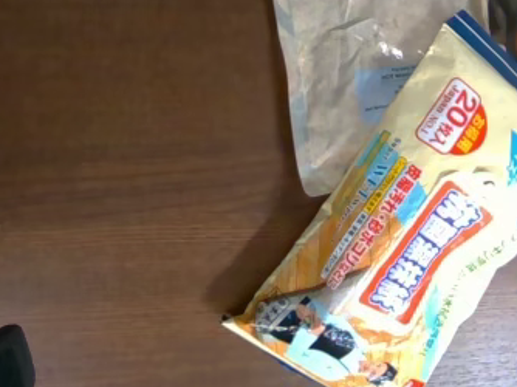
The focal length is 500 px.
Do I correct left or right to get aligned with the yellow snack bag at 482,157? Measured against the claw, the yellow snack bag at 482,157 lies right.
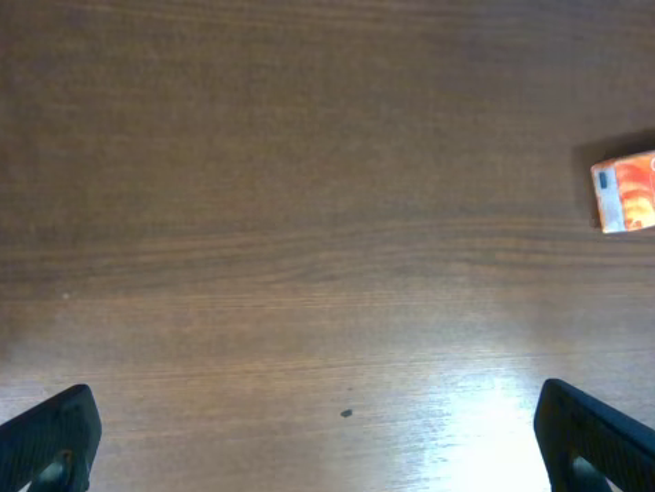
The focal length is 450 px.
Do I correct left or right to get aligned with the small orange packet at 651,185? Measured against the claw, the small orange packet at 651,185 lies right.
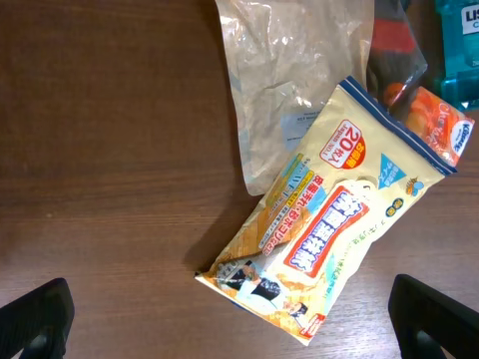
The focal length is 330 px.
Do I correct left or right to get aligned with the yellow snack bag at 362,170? Measured against the claw, the yellow snack bag at 362,170 lies right.
